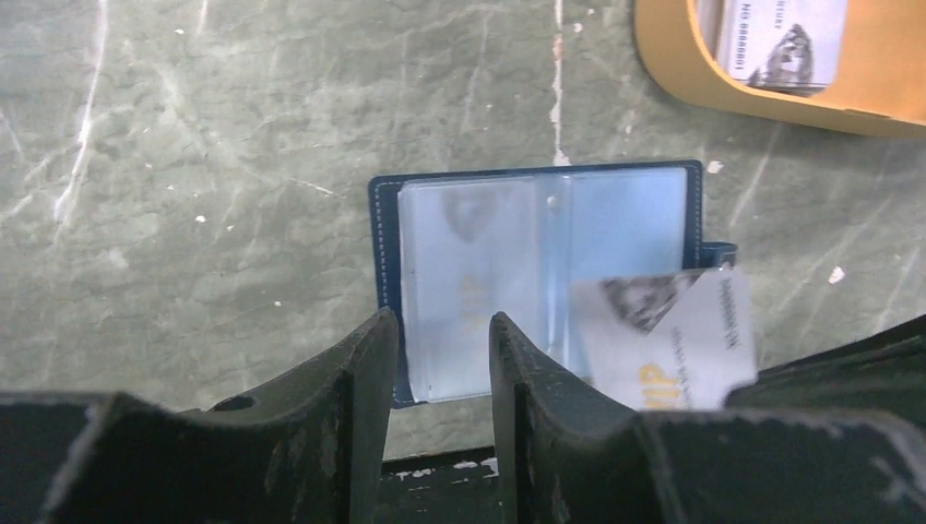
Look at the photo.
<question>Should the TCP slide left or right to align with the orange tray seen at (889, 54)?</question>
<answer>Right.</answer>
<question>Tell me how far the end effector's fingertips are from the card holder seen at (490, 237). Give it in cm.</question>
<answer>~6.2 cm.</answer>
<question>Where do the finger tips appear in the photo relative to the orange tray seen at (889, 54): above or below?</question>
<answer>Below.</answer>
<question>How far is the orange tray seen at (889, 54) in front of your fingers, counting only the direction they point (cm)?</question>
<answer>~15.5 cm.</answer>
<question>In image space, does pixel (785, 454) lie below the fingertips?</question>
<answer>Yes.</answer>
